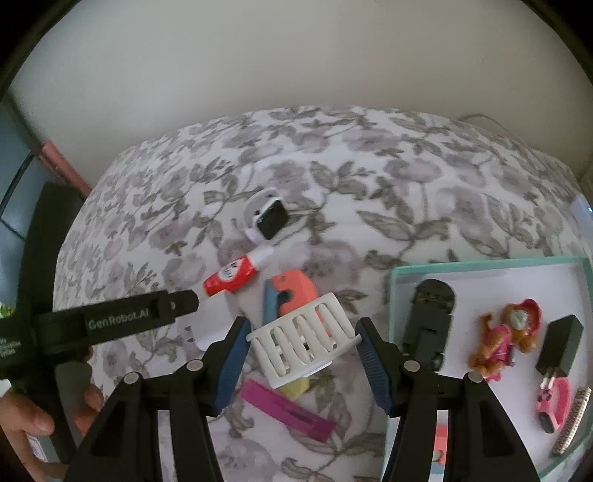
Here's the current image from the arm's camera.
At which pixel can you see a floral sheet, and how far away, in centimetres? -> (408, 192), 21.7 centimeters
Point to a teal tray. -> (482, 264)
